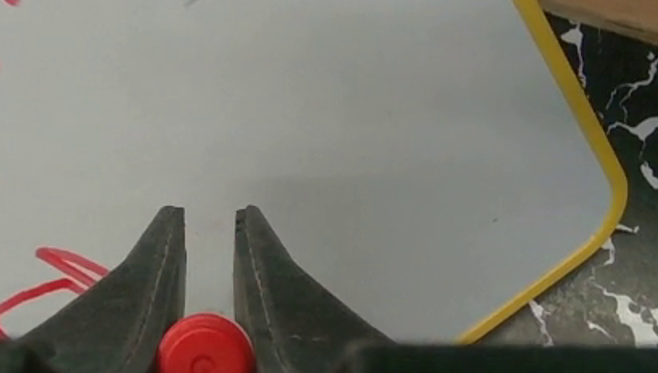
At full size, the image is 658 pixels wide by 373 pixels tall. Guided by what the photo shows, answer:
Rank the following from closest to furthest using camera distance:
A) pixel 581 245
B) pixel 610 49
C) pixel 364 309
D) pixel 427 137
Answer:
pixel 427 137 < pixel 364 309 < pixel 581 245 < pixel 610 49

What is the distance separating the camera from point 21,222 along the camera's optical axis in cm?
18.5

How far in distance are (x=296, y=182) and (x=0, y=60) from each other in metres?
0.092

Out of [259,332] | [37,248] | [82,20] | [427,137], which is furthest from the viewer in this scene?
[427,137]

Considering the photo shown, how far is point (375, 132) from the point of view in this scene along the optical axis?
21.2 cm

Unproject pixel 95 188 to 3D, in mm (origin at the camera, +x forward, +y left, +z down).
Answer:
(188, 65, 1)

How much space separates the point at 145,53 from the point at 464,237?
0.422 ft

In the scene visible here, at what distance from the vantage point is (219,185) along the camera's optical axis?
0.202 metres

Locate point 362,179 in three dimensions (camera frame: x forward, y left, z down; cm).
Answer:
(21.9, -0.9, -0.3)

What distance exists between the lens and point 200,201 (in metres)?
0.202

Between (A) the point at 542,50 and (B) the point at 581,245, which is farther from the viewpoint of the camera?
(B) the point at 581,245

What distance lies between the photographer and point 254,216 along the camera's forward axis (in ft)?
0.462

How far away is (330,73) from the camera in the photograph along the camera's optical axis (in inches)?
7.72

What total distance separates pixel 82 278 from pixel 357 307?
95 millimetres

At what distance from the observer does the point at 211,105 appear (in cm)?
18.8

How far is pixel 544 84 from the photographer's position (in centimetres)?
22.7

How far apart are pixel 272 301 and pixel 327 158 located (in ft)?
0.387

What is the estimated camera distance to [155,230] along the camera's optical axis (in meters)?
0.126

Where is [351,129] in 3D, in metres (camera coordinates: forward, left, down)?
(0.208, -0.006, -0.017)

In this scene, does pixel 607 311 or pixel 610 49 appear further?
pixel 610 49

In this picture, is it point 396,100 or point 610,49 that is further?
point 610,49

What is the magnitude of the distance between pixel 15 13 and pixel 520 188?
169 mm

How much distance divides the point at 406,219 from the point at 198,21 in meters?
0.098
